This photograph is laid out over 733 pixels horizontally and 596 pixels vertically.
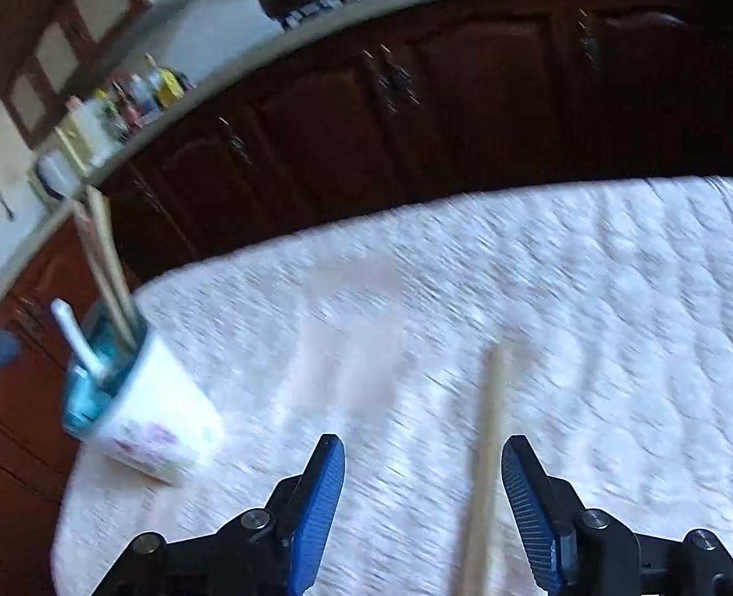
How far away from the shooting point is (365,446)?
0.819 ft

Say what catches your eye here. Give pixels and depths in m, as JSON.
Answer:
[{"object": "pale quilted cloth", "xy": [661, 342], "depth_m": 0.201}, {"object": "holder", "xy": [151, 411], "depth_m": 0.249}]

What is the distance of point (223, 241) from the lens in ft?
3.836

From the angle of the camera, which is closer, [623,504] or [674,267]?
[623,504]

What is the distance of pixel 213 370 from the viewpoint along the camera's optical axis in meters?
0.383

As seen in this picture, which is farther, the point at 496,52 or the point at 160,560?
the point at 496,52

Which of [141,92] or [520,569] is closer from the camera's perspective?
[520,569]

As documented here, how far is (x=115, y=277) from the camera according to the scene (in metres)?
0.266

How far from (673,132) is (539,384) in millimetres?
831

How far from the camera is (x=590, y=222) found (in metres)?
0.253

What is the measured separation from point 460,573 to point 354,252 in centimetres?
26.5

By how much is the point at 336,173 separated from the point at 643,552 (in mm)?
971

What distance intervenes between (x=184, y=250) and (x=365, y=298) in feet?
3.630

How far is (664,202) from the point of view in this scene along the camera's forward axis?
0.228 m

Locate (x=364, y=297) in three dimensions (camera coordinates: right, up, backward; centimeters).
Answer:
(-0.2, 0.0, -33.2)

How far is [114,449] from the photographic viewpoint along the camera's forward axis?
0.237 meters

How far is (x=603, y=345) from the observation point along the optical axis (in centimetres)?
22.3

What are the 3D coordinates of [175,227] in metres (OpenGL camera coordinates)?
(-0.633, 0.246, -1.152)
